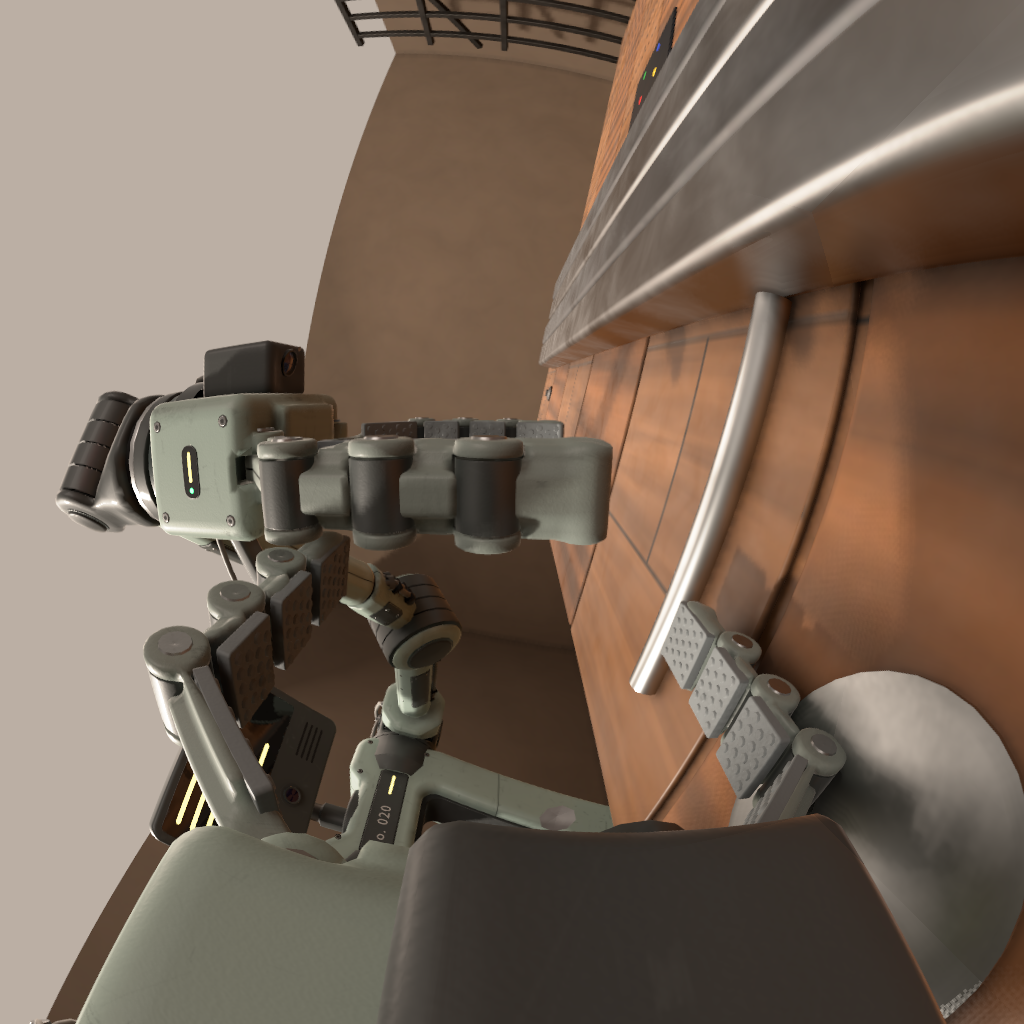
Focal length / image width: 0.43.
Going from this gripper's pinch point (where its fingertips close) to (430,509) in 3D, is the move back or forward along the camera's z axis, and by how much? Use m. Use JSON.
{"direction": "back", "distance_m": 0.054}

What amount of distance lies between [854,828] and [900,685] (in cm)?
3.4

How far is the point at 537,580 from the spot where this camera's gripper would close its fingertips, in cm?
298.1

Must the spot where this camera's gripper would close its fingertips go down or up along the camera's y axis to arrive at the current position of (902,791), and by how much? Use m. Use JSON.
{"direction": "down", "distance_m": 0.027}

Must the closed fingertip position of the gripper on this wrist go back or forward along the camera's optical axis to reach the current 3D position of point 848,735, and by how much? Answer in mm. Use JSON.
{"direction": "back", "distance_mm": 73}

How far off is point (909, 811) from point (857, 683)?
35 millimetres

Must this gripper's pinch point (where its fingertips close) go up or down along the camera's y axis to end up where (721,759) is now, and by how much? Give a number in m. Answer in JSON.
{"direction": "down", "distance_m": 0.037}

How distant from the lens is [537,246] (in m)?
2.445

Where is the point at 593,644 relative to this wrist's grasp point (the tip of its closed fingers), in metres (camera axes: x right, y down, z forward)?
(0.058, 0.065, 0.159)

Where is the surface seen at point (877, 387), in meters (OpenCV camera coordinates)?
(0.099, -0.034, 0.088)

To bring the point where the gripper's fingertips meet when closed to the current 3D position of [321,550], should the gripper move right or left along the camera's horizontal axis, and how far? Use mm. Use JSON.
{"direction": "left", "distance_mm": 58}

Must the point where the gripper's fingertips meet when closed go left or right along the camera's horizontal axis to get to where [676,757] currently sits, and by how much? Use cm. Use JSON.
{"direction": "right", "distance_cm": 6.6}

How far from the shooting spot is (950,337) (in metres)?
0.061

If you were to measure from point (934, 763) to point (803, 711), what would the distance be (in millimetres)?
45

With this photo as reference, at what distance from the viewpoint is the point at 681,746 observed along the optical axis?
153 mm

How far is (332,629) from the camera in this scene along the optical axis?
9.225 ft

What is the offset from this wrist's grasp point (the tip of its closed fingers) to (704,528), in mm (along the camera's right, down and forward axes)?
(75, -24, 17)

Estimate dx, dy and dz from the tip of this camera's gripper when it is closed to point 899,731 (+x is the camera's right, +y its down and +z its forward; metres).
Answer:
(0.081, 0.016, -0.087)

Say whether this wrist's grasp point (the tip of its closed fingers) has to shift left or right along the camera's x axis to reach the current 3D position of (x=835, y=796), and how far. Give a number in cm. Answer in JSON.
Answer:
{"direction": "right", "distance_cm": 7.6}

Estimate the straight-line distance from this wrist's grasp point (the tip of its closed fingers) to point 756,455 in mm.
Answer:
105
